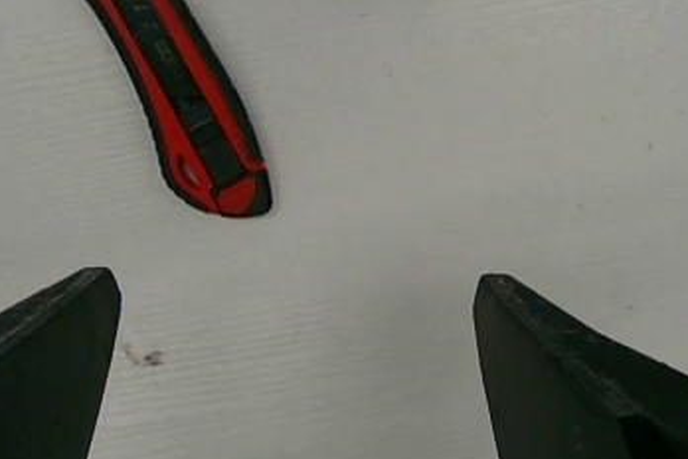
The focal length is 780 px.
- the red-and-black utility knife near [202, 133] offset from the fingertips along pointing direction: 12.4 cm
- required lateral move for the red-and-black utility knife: left
